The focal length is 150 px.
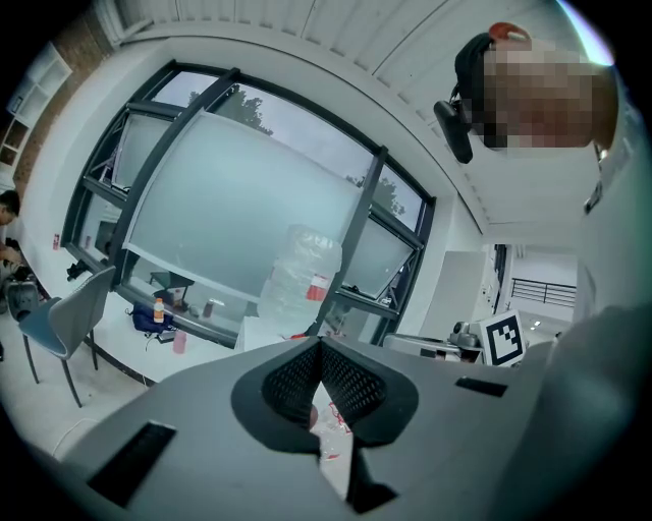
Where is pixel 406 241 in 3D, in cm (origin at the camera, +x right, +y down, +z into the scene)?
(90.0, -19.5, 152.0)

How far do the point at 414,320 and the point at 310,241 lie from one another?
1.420m

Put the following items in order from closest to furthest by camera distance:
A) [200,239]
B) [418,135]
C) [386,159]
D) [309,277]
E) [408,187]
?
[309,277]
[200,239]
[418,135]
[386,159]
[408,187]

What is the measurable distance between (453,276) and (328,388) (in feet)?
5.329

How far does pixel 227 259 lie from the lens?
999 millimetres

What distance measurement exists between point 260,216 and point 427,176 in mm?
1789

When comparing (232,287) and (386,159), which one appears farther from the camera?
(386,159)

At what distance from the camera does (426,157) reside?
1.218 meters

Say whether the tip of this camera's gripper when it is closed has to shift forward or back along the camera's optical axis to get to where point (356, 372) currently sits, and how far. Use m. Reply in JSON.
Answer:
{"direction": "back", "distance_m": 0.039}

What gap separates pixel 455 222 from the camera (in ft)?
4.525

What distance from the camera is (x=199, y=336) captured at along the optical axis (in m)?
0.878

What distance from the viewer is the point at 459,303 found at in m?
1.039

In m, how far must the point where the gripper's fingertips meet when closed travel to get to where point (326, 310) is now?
1.130

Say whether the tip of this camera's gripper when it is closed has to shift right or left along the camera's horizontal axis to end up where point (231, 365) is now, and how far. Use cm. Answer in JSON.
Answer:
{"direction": "left", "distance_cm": 5.4}

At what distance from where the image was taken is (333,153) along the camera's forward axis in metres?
1.230

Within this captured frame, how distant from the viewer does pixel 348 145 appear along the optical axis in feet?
4.202

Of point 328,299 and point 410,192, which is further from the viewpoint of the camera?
point 410,192

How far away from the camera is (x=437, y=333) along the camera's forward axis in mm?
1109

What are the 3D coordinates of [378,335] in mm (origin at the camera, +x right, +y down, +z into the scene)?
(644, 875, 1619)

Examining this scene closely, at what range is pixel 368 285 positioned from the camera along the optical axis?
1655 millimetres

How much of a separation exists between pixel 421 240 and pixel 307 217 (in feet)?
4.268

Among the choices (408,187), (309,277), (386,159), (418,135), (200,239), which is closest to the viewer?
(309,277)

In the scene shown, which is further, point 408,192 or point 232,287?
point 408,192

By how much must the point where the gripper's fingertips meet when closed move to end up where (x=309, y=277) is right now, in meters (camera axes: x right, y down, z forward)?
(-0.056, 0.009, 0.435)

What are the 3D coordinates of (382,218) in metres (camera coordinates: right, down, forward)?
(0.549, -0.383, 1.335)

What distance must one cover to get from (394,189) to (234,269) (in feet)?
5.669

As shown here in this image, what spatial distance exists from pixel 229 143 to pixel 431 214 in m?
2.182
